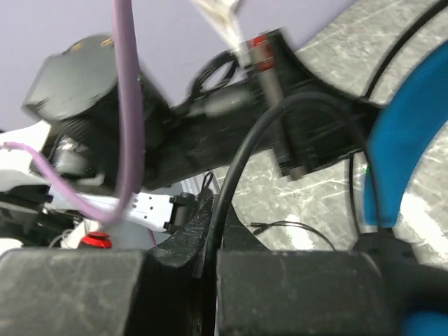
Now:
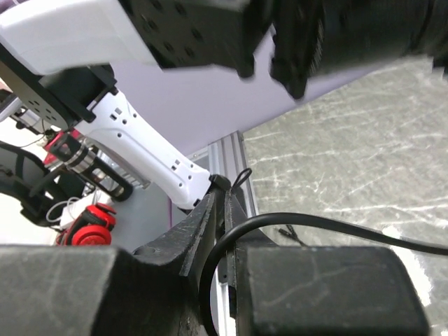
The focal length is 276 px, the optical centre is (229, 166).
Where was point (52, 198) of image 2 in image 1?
[47, 227]
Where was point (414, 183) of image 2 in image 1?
hidden
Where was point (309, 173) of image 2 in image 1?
[262, 163]
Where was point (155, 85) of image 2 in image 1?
hidden
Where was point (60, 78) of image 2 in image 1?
hidden
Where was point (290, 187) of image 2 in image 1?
[249, 179]
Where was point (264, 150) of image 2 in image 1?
hidden
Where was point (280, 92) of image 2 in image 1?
hidden
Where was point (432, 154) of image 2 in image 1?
hidden
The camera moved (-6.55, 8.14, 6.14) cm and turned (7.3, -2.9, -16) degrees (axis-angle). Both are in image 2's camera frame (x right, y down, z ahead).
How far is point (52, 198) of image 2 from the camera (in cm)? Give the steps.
Match in image 1: (47, 227)
Lens distortion: small
Corrected for the turn = (47, 227) rotated by (-7.3, 2.9, 16) degrees = (48, 211)
Disparity in y = 211 − 198 = 13 px
Pixels from centre = 211 − 166 = 45 px
Depth = (focal length × move down − pixels from centre × move ahead) / disparity = (276 × 8.14 − 45 × 6.14) / 13 = (2246.64 − 276.3) / 13 = 1970.34 / 13 = 151.6 cm
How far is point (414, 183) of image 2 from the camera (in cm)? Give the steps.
Match in image 1: hidden, so can't triangulate
Depth ≈ 43.3 cm
